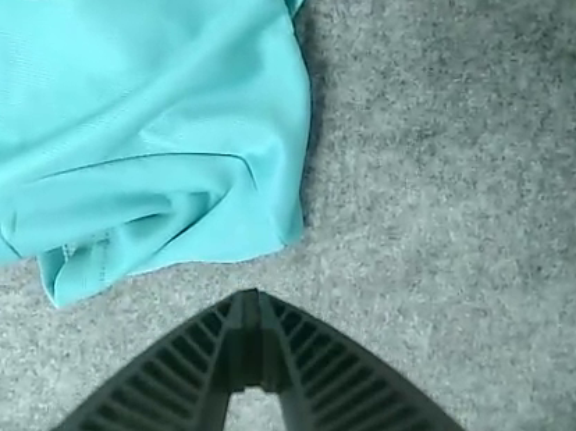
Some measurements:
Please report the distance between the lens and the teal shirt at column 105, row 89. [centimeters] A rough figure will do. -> 21
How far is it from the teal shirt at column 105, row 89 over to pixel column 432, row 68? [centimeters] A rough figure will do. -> 11
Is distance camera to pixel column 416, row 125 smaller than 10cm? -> no
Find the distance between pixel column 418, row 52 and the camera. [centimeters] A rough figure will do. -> 22
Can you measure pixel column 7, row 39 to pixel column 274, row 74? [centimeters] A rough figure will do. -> 9
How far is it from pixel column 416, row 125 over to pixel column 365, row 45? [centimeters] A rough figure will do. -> 3
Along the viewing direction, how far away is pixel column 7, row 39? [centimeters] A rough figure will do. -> 21
